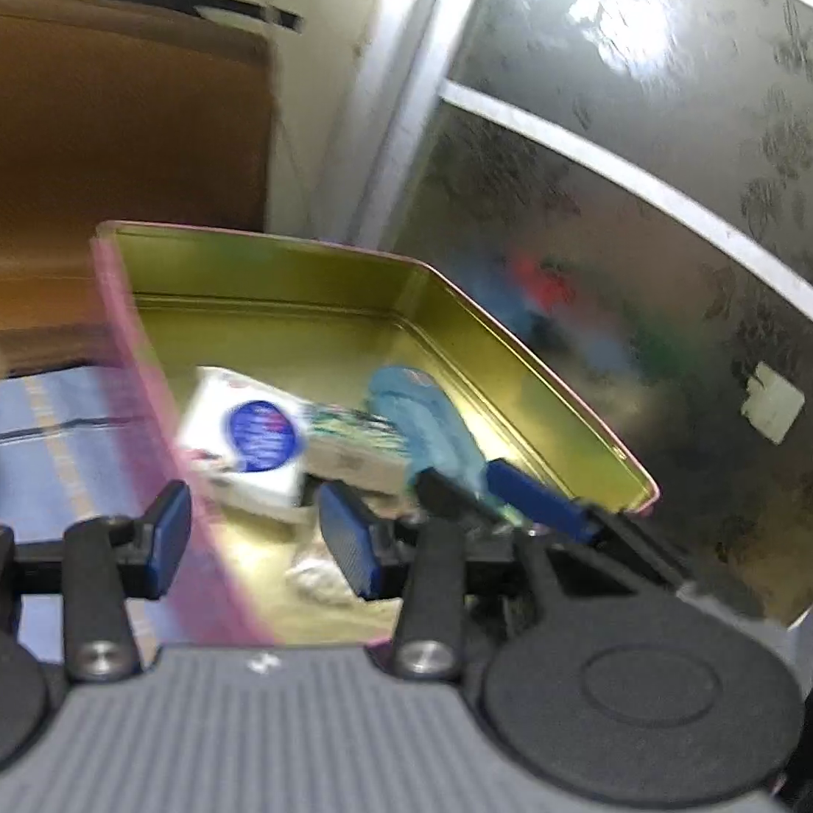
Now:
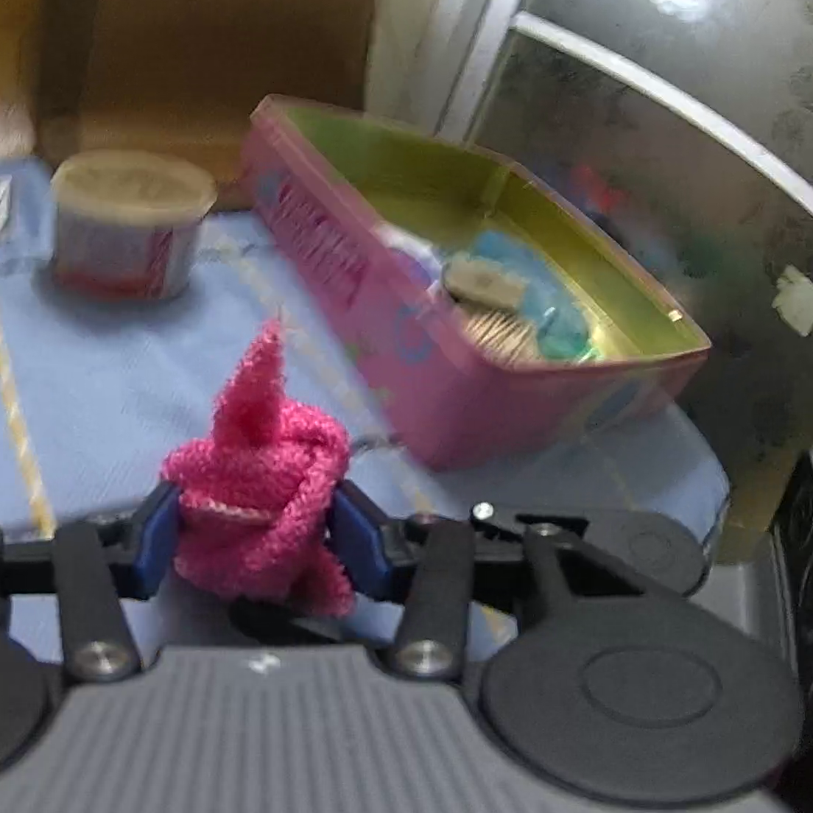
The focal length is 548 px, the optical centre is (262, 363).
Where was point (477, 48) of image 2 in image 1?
[400, 127]
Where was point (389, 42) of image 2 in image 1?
[298, 126]
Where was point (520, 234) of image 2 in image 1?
[439, 352]
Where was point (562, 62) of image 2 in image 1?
[494, 139]
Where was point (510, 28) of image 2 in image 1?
[437, 101]
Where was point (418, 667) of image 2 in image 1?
on the gripper
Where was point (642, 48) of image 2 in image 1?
[587, 115]
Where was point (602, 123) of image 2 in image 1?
[540, 208]
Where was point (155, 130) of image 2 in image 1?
[12, 254]
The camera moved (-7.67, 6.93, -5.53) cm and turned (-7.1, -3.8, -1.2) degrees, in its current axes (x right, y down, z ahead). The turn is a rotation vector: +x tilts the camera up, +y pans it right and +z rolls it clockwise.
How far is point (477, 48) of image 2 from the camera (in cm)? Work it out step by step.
Match in image 1: (400, 127)
Lens distortion: too large to triangulate
Depth ≈ 59.5 cm
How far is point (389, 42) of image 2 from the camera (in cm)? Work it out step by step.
Match in image 1: (298, 126)
Lens distortion: too large to triangulate
Depth ≈ 59.7 cm
